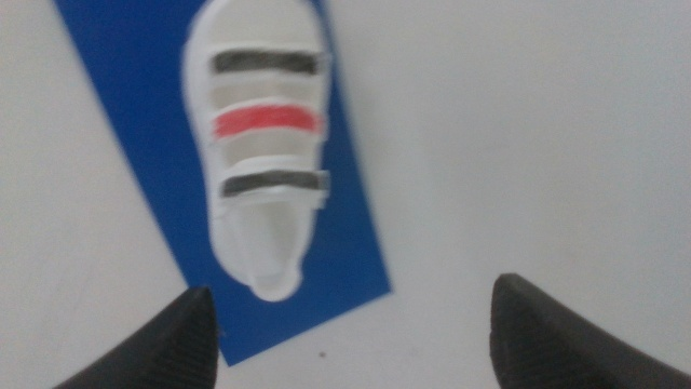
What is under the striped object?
A blue rectangle
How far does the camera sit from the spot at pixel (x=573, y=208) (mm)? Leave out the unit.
328
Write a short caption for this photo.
A white shoe-like object with black and red stripes lies on a blue rectangle on a pale surface.
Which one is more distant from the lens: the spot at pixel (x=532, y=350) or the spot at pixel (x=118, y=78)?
spot at pixel (x=118, y=78)
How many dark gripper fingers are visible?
Two
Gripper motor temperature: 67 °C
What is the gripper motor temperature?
The gripper motor temperature is 67 °C.
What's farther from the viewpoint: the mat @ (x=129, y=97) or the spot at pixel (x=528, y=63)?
spot at pixel (x=528, y=63)
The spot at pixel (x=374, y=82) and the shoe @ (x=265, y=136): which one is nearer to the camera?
shoe @ (x=265, y=136)
